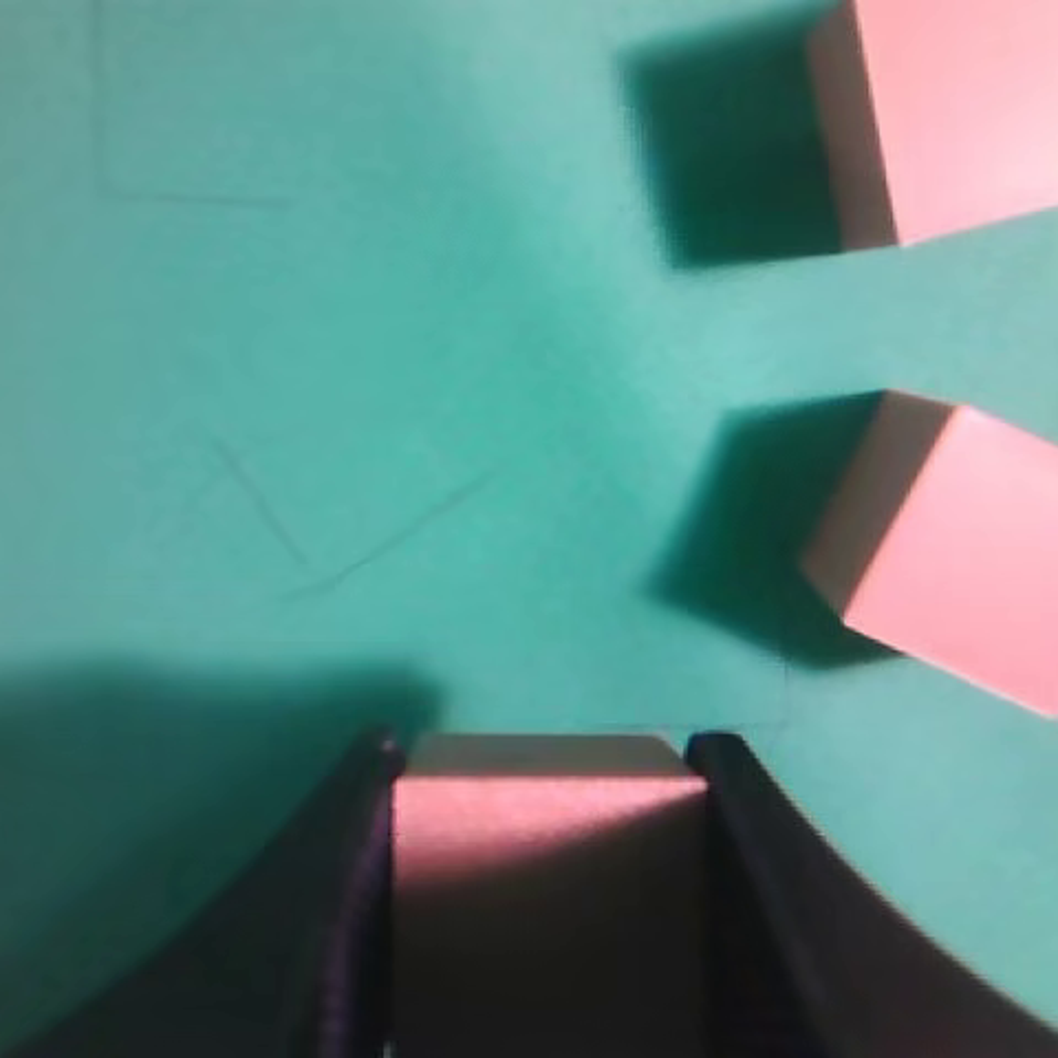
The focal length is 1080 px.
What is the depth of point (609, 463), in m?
0.162
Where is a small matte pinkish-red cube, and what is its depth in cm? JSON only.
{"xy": [979, 549], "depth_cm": 13.2}
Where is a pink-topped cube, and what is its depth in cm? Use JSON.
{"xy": [970, 111], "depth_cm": 12.5}
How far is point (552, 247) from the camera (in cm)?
15.7
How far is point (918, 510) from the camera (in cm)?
13.2
